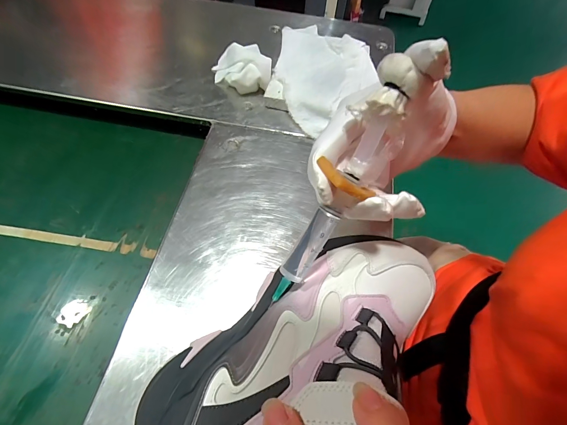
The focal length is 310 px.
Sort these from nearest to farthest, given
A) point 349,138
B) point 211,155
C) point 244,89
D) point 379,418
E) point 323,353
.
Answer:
point 379,418 < point 323,353 < point 349,138 < point 211,155 < point 244,89

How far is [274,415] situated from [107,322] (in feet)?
0.791

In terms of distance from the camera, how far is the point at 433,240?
0.576 m

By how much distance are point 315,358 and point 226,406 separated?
0.053 m

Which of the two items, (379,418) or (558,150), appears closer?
(379,418)

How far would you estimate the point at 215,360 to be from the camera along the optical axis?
0.194m

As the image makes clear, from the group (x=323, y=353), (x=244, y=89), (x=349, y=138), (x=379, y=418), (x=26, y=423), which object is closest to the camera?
(x=379, y=418)

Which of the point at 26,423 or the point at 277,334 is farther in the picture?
the point at 26,423

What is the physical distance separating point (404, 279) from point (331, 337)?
79 mm

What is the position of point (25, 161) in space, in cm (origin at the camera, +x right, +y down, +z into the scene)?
(-33.9, -6.7, 40.7)

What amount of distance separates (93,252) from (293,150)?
0.257m

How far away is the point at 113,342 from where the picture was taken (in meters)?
0.299

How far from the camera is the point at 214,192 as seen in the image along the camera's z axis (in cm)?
34.7

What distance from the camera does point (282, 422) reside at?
133mm

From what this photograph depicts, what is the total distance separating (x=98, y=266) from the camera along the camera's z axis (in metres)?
0.332

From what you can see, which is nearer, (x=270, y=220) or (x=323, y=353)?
(x=323, y=353)

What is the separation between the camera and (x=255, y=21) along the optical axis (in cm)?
53.4

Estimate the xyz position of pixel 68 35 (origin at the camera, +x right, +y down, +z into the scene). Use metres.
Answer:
(-0.500, -0.412, 0.719)

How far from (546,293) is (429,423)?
0.725 feet

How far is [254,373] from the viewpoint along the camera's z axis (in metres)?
0.174

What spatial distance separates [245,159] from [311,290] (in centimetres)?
21.0

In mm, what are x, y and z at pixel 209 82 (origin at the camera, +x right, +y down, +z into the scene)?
(-106, -186, 442)

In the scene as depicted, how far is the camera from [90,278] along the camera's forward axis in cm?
32.6
